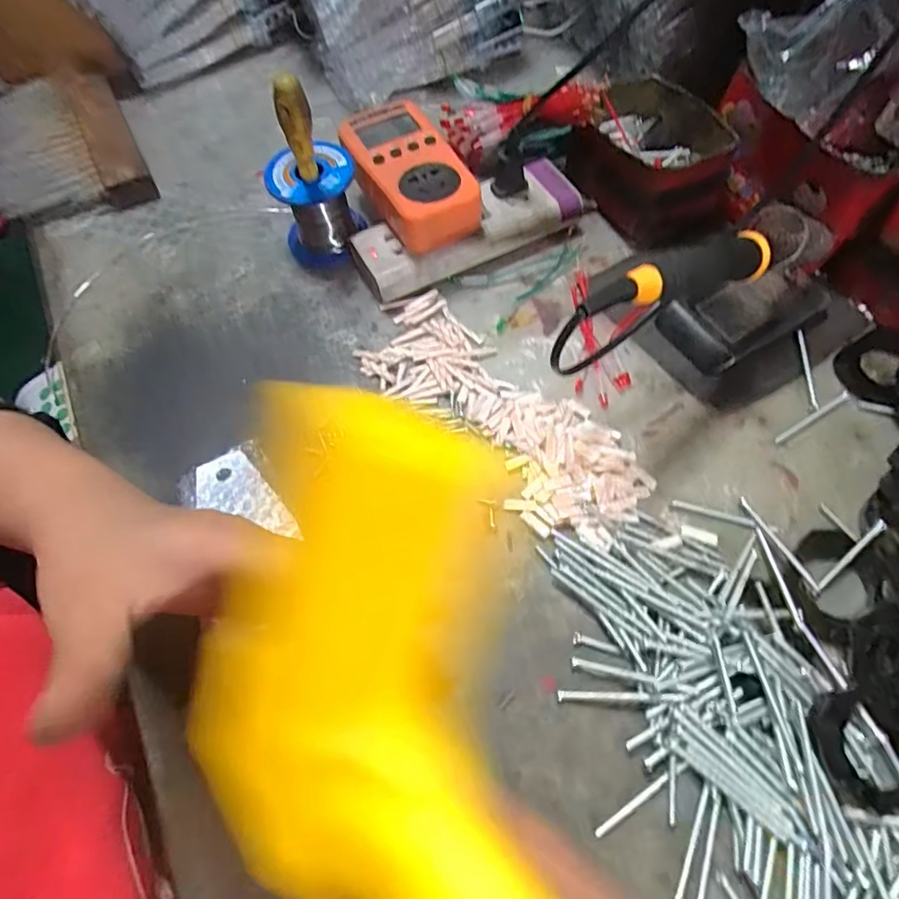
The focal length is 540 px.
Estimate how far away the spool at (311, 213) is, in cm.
40.9
